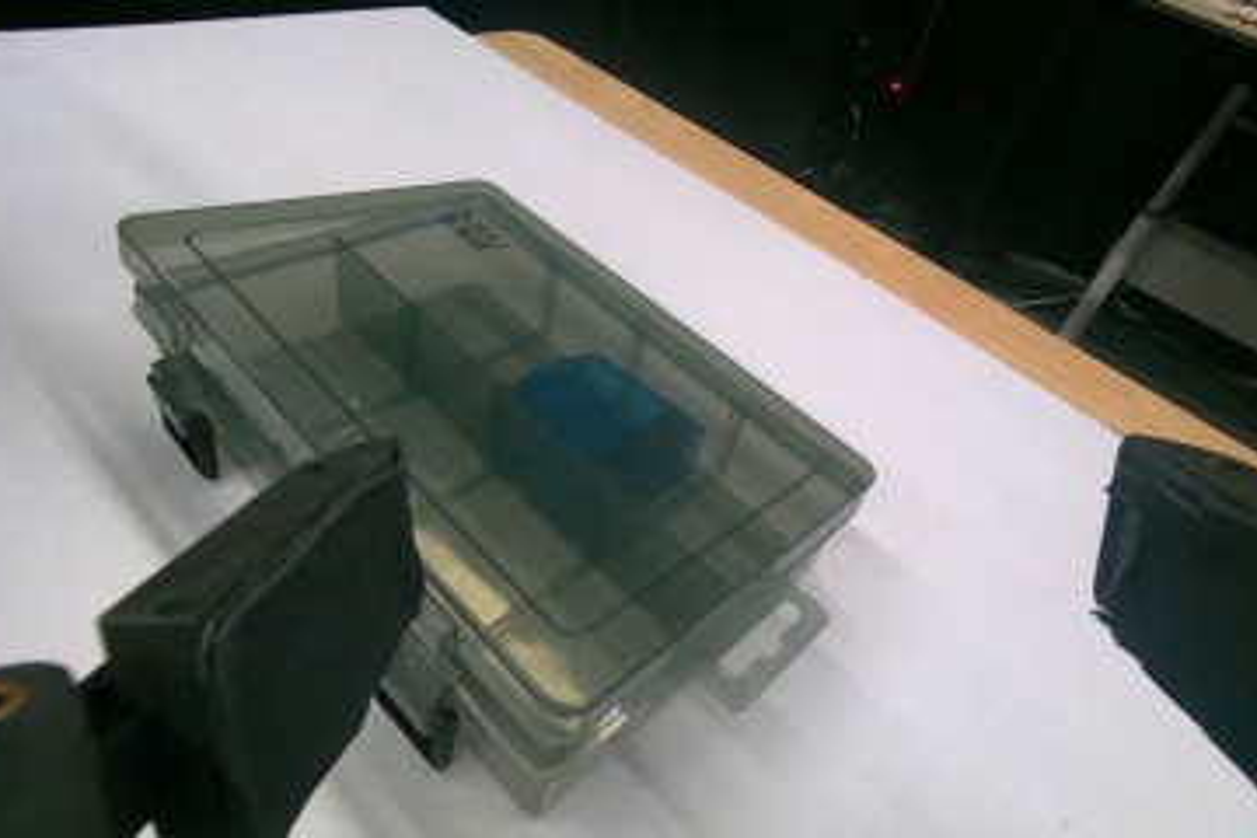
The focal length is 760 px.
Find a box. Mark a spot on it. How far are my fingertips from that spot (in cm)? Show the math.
Where the fingertips would meet: pixel (750, 463), depth ≈ 11.2 cm
Box: pixel (605, 539), depth ≈ 22.8 cm
Ahead = object depth − fingertip depth = 22.8 − 11.2 = 11.6 cm
Right of the fingertips ≈ -3.4 cm
Down from the fingertips ≈ 3.0 cm
Distance = √(ahead² + right² + down²) = √(11.6² + (-3.4)² + 3.0²) = 12.5 cm
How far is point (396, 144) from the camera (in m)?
0.41
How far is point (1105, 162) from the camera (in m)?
1.77
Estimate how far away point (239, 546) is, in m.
0.07
